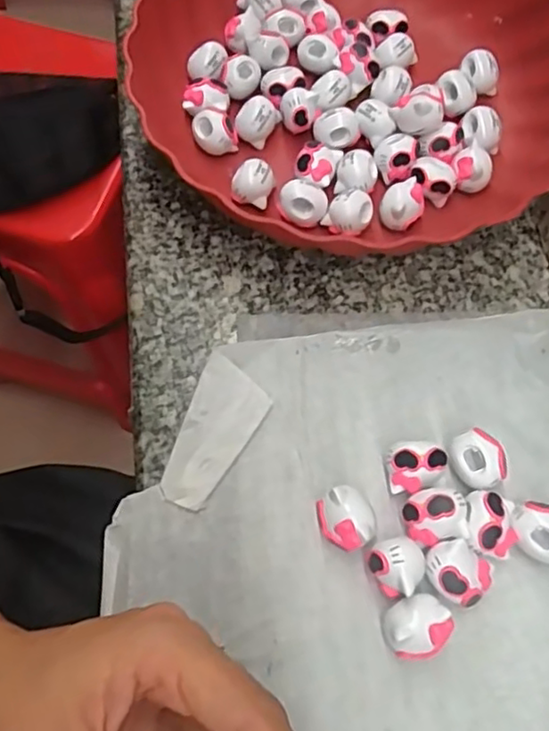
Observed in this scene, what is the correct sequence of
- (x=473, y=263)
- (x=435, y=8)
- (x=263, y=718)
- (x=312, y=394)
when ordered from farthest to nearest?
(x=435, y=8)
(x=473, y=263)
(x=312, y=394)
(x=263, y=718)

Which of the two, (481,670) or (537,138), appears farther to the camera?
(537,138)

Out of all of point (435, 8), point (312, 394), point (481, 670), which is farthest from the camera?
point (435, 8)

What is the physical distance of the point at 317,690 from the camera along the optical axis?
25.8cm

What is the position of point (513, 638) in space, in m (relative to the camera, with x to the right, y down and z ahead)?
(0.096, 0.109, 0.266)

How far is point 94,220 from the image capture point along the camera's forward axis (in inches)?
24.93

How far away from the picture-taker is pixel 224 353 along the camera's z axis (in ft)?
1.001

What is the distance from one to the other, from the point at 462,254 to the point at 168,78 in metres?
0.194

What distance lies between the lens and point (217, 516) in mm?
283

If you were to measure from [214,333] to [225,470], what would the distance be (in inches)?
2.73

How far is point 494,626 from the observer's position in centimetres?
26.8

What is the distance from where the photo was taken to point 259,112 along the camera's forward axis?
341 mm

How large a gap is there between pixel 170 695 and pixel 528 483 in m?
0.181

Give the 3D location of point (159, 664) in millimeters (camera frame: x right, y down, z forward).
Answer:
(-31, 81, 183)

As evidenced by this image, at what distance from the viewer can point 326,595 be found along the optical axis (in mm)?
272

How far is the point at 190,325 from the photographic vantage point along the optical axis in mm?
319

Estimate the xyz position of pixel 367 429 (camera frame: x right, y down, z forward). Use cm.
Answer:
(4.3, 2.9, 29.8)

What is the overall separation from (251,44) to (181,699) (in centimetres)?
33.3

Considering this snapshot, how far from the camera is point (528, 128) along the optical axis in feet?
1.170

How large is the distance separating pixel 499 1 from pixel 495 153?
0.334 ft

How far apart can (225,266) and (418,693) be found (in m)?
0.209

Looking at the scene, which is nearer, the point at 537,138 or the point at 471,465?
the point at 471,465
